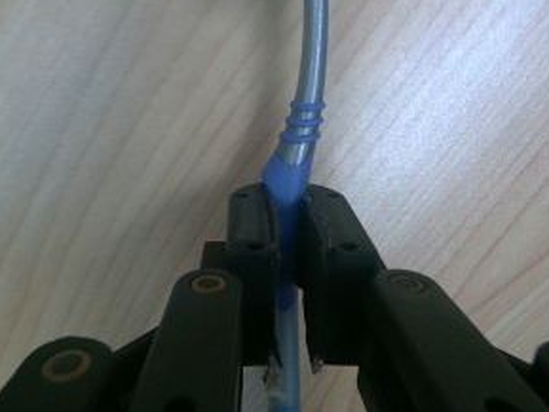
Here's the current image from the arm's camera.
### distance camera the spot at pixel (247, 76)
107mm or so.

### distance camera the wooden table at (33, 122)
105mm or so.

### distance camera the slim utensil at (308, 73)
82mm or so.

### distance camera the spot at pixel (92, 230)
114mm or so.

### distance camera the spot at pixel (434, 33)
107mm or so.

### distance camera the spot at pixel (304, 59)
82mm or so.

